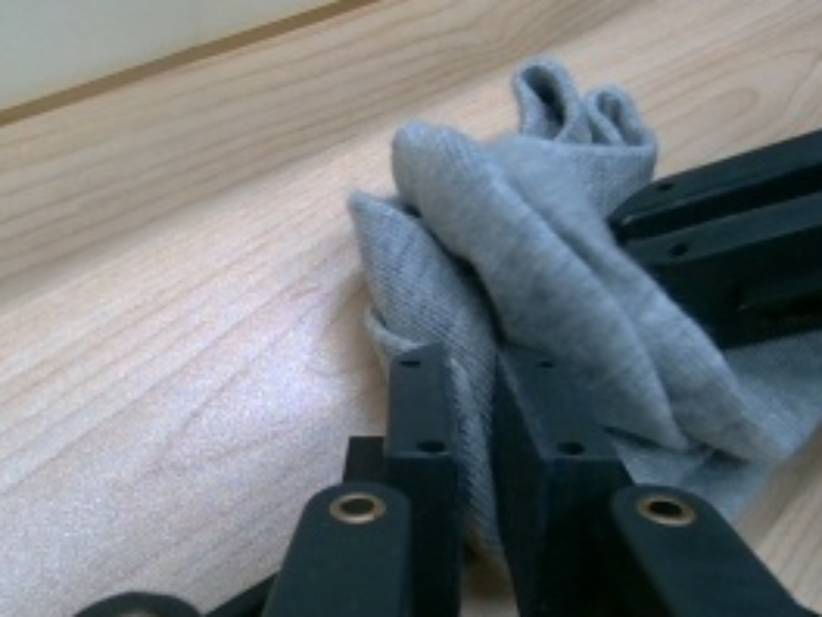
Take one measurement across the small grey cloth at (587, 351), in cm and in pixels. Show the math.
Actual size ≈ 7.6 cm
Edge pixels: (396, 183), (749, 494)
Size in pixels = √((749 − 396)² + (494 − 183)²) = 470 px
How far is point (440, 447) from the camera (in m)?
0.074
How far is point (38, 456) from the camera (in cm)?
10.3
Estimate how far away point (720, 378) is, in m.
0.090
